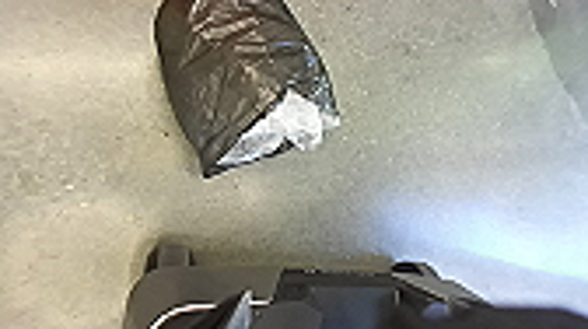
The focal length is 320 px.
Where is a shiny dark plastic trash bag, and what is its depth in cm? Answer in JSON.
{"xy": [246, 82], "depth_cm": 47.3}
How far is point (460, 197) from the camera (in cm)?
99.3
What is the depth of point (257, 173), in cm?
71.3
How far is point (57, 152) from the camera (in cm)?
57.3
